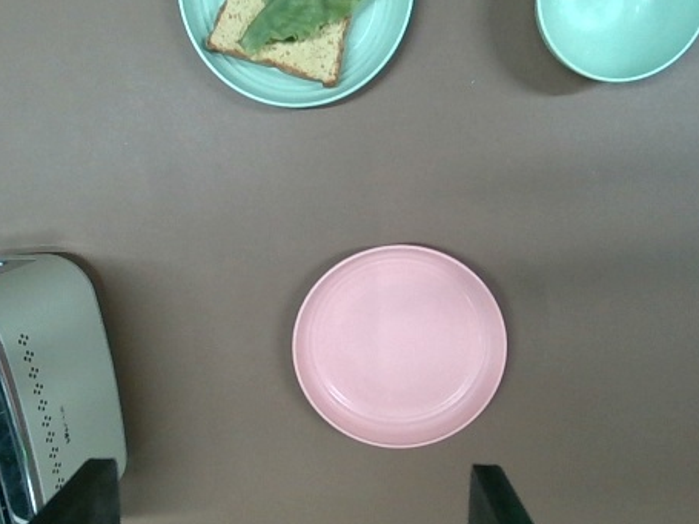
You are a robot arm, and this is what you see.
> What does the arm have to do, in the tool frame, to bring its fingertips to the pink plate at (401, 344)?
Shift 7.5 cm to the right, 4.5 cm down and 40.9 cm forward.
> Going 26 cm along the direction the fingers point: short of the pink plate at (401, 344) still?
yes
